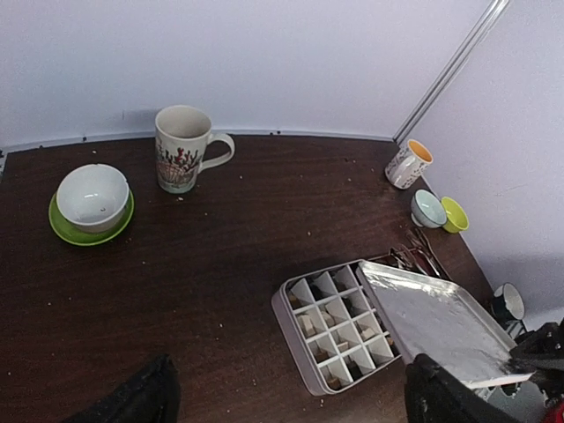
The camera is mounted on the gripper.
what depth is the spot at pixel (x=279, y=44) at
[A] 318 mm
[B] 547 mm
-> [B]
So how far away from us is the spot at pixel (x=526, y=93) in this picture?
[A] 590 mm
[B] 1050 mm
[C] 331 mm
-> [A]
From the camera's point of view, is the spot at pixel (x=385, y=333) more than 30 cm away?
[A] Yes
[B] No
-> [A]
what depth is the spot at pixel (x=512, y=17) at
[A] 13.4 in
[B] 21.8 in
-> [B]
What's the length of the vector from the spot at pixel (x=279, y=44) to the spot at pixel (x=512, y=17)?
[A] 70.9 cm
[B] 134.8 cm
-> [A]
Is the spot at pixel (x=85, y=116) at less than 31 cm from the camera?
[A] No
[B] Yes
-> [A]
